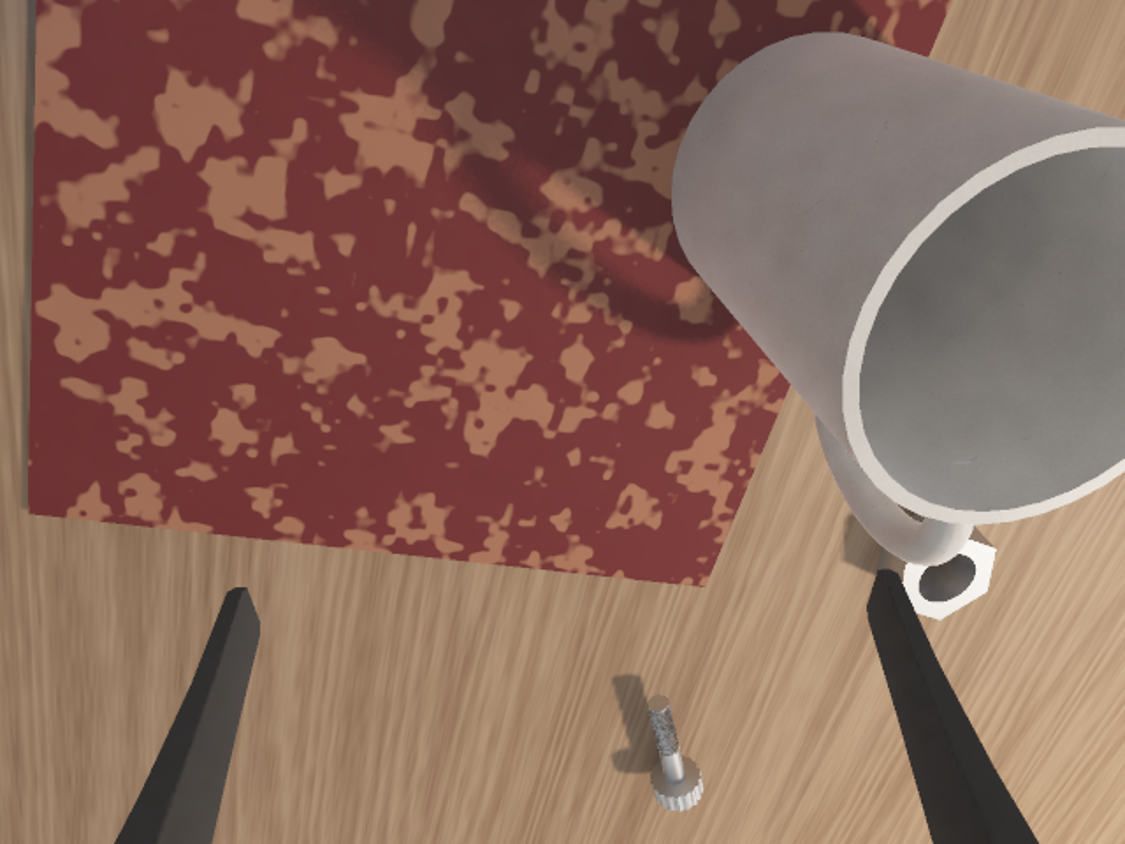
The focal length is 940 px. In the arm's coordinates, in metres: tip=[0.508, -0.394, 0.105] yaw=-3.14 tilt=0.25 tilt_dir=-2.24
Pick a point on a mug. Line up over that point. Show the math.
Mug: pixel (967, 313)
Spot straight below the gripper: (465, 238)
Error right in the picture: about 0.118 m
Error up in the picture: about -0.014 m
Picture right, in the arm's axes = (cos(yaw), sin(yaw)) = (cos(-3.14), sin(-3.14)) = (-1.000, -0.002)
Picture up, in the arm's axes = (-sin(yaw), cos(yaw)) = (0.002, -1.000)
Move = error right * picture right + error up * picture up = 0.118 * (-1.000, -0.002) + (-0.014) * (0.002, -1.000) = (-0.118, 0.014) m
New position = tip + move = (0.508, -0.394) + (-0.118, 0.014) = (0.390, -0.380) m
Length of the move = sqrt((-0.118)^2 + 0.014^2) = 0.119 m
Lined up to begin with (within 0.02 m)? 0.119 >= 0.02, so no
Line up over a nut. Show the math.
Nut: pixel (944, 579)
Spot straight below the gripper: (465, 238)
Error right in the picture: about 0.157 m
Error up in the picture: about -0.134 m
Picture right, in the arm's axes = (cos(yaw), sin(yaw)) = (cos(-3.14), sin(-3.14)) = (-1.000, -0.002)
Picture up, in the arm's axes = (-sin(yaw), cos(yaw)) = (0.002, -1.000)
Move = error right * picture right + error up * picture up = 0.157 * (-1.000, -0.002) + (-0.134) * (0.002, -1.000) = (-0.157, 0.134) m
New position = tip + move = (0.508, -0.394) + (-0.157, 0.134) = (0.351, -0.260) m
Length of the move = sqrt((-0.157)^2 + 0.134^2) = 0.206 m
Lined up to begin with (within 0.02 m)? 0.206 >= 0.02, so no
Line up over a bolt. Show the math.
Bolt: pixel (674, 769)
Spot straight below the gripper: (465, 238)
Error right in the picture: about 0.060 m
Error up in the picture: about -0.203 m
Picture right, in the arm's axes = (cos(yaw), sin(yaw)) = (cos(-3.14), sin(-3.14)) = (-1.000, -0.002)
Picture up, in the arm's axes = (-sin(yaw), cos(yaw)) = (0.002, -1.000)
Move = error right * picture right + error up * picture up = 0.060 * (-1.000, -0.002) + (-0.203) * (0.002, -1.000) = (-0.060, 0.203) m
New position = tip + move = (0.508, -0.394) + (-0.060, 0.203) = (0.448, -0.191) m
Length of the move = sqrt((-0.060)^2 + 0.203^2) = 0.212 m
Lined up to begin with (within 0.02 m)? 0.212 >= 0.02, so no
